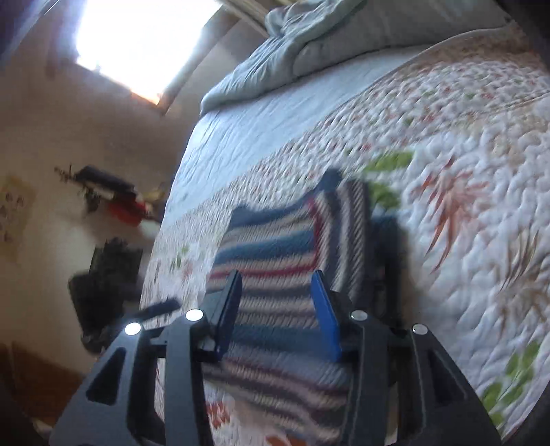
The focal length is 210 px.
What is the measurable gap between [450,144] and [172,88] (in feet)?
7.45

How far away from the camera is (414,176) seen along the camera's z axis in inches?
7.71

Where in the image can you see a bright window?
(137, 41)

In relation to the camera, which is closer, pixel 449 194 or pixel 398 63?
pixel 449 194

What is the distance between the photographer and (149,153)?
2.34m

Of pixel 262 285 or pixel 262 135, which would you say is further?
pixel 262 135

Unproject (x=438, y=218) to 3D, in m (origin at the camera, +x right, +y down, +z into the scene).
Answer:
(0.158, -0.007, 0.162)

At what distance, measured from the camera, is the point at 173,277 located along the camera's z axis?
0.64 meters

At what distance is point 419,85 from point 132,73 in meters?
2.52

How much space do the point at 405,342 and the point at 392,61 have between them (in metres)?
0.43

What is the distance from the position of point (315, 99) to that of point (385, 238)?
392mm

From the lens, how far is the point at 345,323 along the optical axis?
0.08 meters

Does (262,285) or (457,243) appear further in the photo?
(262,285)

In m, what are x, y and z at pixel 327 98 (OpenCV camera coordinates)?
(0.110, -0.276, 0.391)

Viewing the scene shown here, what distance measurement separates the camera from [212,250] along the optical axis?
504mm

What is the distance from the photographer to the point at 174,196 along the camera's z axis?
1075 mm

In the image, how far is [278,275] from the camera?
0.22 meters

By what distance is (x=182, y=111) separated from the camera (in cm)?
183.8
